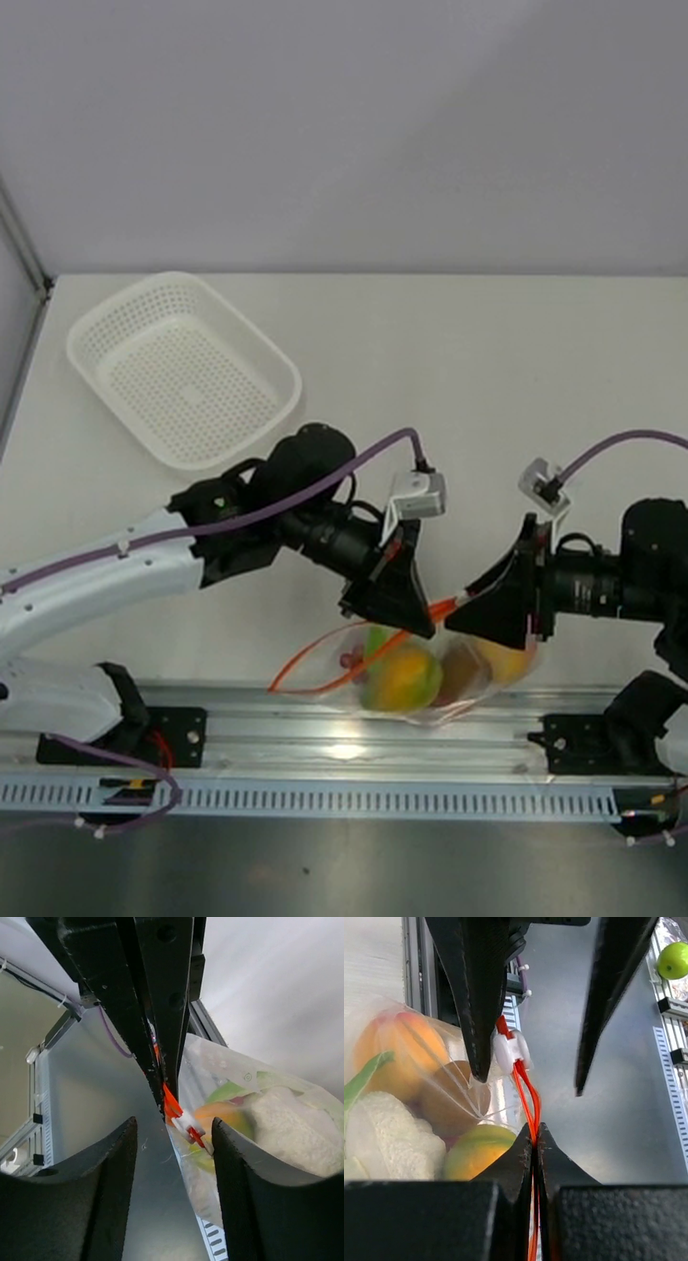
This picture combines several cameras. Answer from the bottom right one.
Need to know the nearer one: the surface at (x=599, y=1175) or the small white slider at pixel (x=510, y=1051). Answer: The small white slider at pixel (x=510, y=1051)
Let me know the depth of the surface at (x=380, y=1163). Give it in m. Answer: 0.22 m
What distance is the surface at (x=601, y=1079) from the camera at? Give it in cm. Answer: 51 cm
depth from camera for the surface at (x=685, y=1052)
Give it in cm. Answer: 63 cm
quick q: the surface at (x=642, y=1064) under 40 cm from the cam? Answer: No
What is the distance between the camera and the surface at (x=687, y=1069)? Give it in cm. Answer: 66 cm
